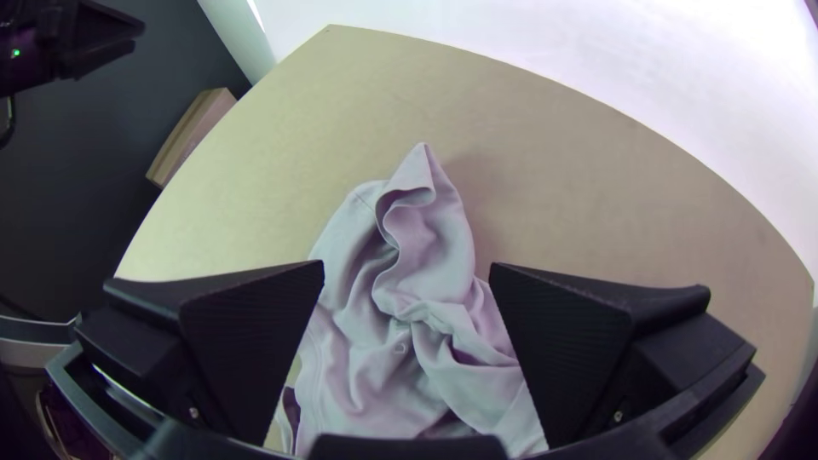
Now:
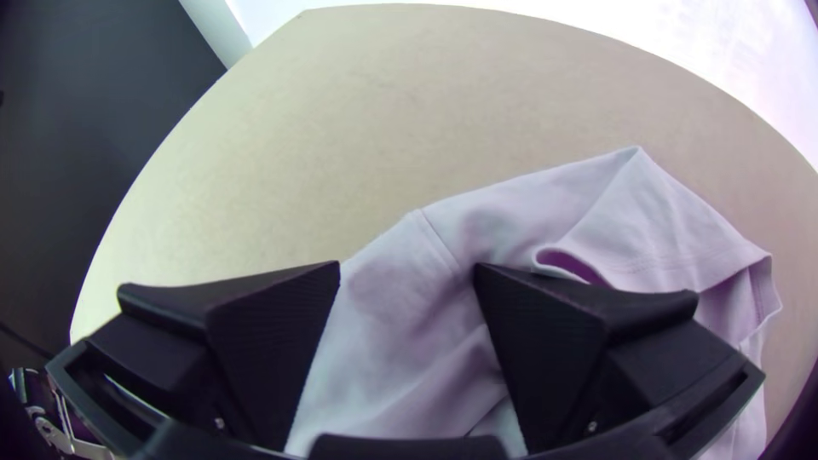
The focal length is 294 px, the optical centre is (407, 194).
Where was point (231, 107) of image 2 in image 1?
[293, 103]
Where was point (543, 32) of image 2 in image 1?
[498, 74]
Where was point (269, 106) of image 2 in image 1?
[329, 106]
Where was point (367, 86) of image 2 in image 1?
[396, 102]
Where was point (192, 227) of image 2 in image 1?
[284, 179]
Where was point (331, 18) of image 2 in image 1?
[359, 42]
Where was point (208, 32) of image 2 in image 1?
[219, 22]
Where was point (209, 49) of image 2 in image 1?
[216, 37]
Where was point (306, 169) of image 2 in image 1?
[367, 146]
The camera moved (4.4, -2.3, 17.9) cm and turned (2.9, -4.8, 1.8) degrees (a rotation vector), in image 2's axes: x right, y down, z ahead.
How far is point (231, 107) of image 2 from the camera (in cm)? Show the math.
Same point in image 1: (293, 103)
Lens distortion: too large to triangulate
Estimated depth ≈ 27.2 cm
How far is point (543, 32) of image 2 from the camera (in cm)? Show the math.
Same point in image 1: (498, 74)
Lens distortion: too large to triangulate
Estimated depth ≈ 19.3 cm
